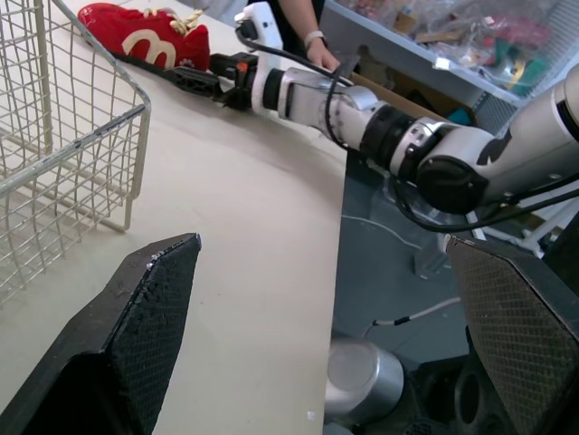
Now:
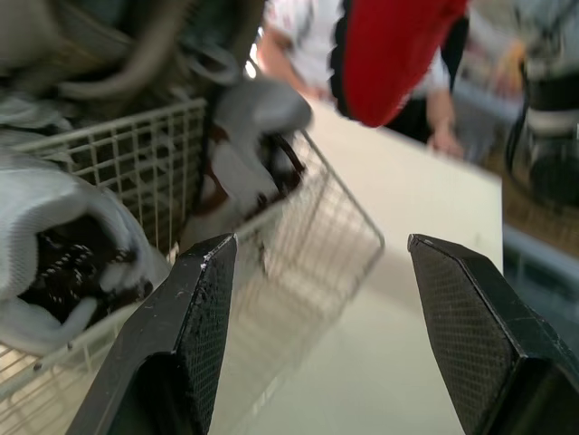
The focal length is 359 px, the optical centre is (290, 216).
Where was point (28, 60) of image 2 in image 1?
out of view
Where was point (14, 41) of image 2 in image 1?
out of view
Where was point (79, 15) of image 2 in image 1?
out of view
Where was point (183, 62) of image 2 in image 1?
out of view
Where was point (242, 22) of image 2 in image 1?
out of view
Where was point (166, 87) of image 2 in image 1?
out of view
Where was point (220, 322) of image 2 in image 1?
on the gripper
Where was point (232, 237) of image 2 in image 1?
on the gripper
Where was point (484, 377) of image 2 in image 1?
on the gripper
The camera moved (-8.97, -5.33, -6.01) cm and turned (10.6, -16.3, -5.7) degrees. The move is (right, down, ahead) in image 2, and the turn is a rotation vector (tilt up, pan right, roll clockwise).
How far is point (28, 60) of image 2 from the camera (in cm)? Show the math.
In image 1: out of view, so can't triangulate
Depth by eye ≈ 13.2 cm
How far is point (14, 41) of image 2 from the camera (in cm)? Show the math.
In image 1: out of view, so can't triangulate
Depth by eye ≈ 12.2 cm
